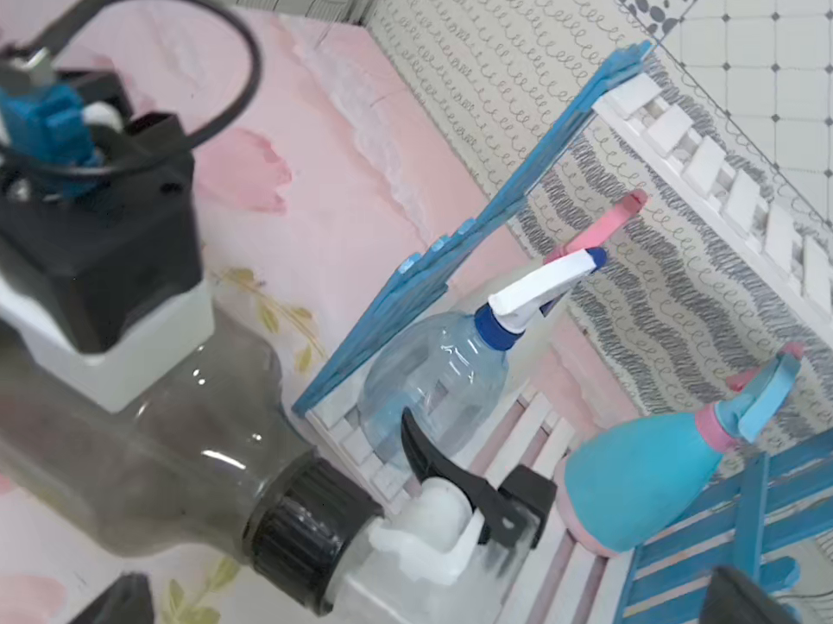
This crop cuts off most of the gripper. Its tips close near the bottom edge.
How far should the end effector advance along its axis to be level with the light-blue bottle at (639, 471)? (in centimeters) A rough figure will do. Number only.
27
does the gripper need to shift right to line up with the light-blue bottle at (639, 471)
Answer yes or no.
Yes
